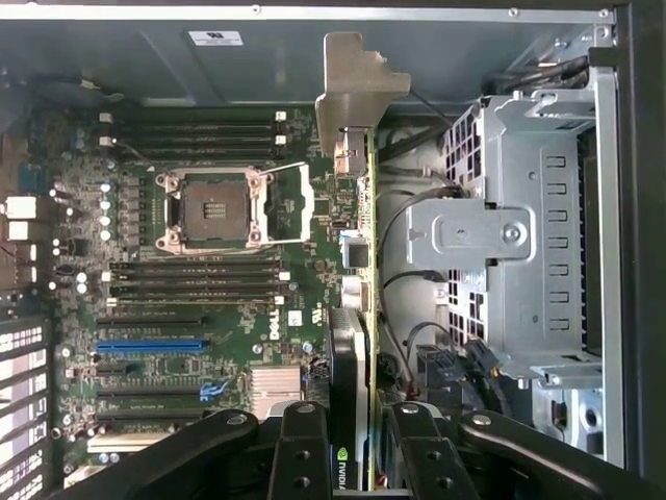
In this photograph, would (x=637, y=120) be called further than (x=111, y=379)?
No

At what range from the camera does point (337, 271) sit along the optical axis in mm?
360

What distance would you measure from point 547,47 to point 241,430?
0.29m

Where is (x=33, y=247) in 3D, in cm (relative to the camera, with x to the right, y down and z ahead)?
(-24.9, -0.6, 33.8)

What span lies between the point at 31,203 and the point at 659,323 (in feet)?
1.43

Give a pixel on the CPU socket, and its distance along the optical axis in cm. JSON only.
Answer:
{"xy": [213, 208], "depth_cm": 35.6}

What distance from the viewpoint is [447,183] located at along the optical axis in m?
0.36

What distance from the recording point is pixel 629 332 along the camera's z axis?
216 millimetres

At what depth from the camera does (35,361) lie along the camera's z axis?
335mm

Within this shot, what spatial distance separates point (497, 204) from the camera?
28.6 cm

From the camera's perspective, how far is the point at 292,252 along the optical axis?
0.36m

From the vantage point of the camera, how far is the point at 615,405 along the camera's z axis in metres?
0.22

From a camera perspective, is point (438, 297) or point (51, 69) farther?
point (438, 297)

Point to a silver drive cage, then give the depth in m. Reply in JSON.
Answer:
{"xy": [520, 230], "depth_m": 0.283}

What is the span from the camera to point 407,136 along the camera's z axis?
38.0cm

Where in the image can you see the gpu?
(349, 355)

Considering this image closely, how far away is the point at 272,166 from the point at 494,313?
0.22 metres

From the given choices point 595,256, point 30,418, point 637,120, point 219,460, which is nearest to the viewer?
point 219,460

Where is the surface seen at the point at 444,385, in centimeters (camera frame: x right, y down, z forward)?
(7.9, 9.2, 28.5)

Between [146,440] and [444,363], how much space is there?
256 millimetres
